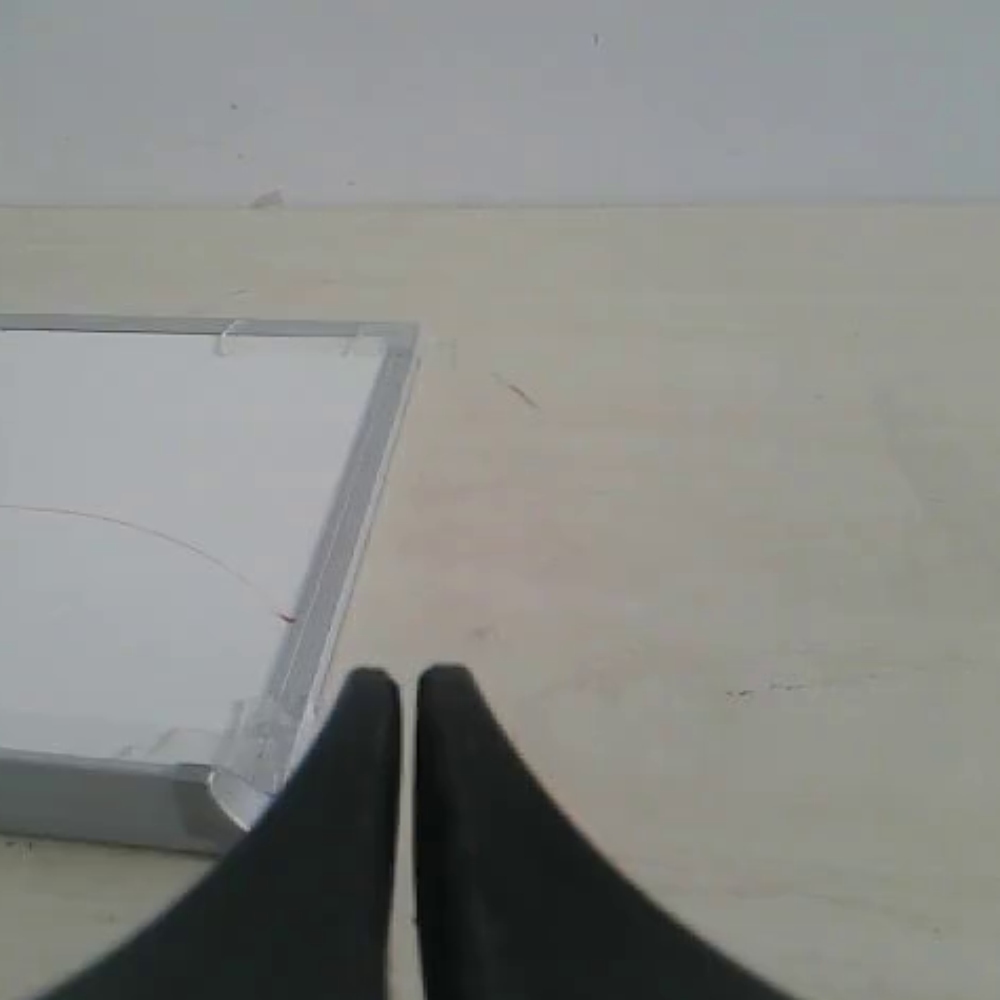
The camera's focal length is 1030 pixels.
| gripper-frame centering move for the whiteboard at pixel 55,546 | 136 mm to the left, 98 mm down |
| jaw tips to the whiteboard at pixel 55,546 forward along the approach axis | 264 mm |
